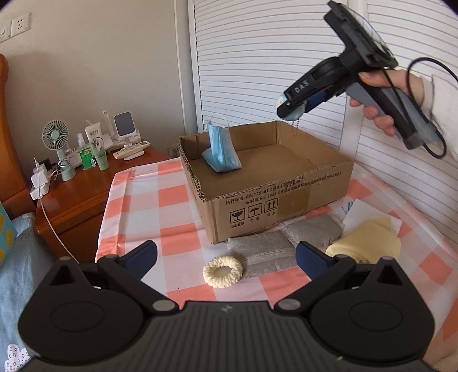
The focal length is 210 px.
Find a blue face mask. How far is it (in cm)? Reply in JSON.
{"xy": [220, 147], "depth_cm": 38.4}
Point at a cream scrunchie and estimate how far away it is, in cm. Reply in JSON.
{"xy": [222, 272], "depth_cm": 24.0}
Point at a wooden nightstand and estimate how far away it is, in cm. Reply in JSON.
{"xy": [83, 189], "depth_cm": 52.9}
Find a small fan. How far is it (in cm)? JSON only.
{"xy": [56, 136], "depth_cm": 51.7}
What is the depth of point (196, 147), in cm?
45.5
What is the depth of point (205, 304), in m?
0.060
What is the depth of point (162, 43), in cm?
77.1
